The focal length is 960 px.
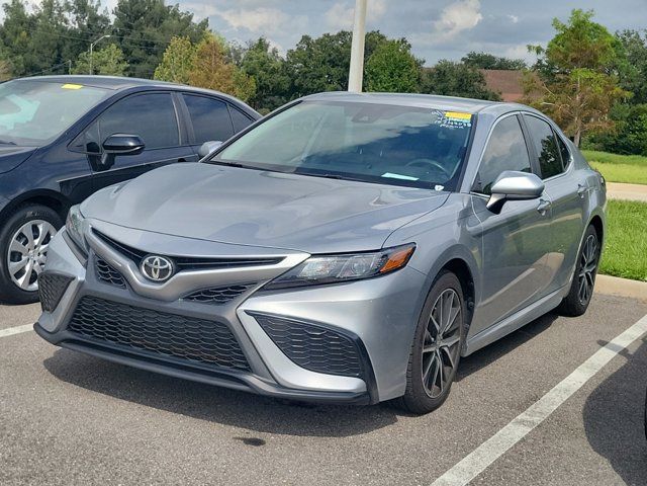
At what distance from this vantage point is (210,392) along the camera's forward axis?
495 centimetres

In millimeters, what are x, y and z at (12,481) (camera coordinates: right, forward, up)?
(-1188, 3654, -910)

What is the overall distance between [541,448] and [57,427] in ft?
7.34

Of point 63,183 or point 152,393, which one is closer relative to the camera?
point 152,393

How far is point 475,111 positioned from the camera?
5.86 m

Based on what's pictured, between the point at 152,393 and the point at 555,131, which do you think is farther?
the point at 555,131

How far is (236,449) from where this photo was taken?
4184 millimetres

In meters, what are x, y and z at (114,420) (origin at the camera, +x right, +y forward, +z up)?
(-0.96, 4.41, -0.82)

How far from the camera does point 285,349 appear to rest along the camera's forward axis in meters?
4.18

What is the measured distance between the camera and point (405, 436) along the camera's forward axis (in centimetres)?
454

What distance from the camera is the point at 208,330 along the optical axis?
4.19 m

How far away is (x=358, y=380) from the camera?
425 cm

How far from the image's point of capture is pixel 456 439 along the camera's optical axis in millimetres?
4547

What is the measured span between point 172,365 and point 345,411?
39.0 inches

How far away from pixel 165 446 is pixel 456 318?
168 cm

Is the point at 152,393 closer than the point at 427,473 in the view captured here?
No

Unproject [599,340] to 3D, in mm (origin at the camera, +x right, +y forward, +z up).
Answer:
(1971, 6816, -696)

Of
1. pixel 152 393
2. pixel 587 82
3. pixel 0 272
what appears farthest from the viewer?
pixel 587 82

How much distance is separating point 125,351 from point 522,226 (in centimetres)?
254

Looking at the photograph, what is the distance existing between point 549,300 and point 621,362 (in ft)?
2.05

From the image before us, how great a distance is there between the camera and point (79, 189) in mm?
6910

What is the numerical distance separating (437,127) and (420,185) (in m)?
0.60

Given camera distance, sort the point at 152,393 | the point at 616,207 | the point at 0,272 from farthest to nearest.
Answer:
the point at 616,207 → the point at 0,272 → the point at 152,393
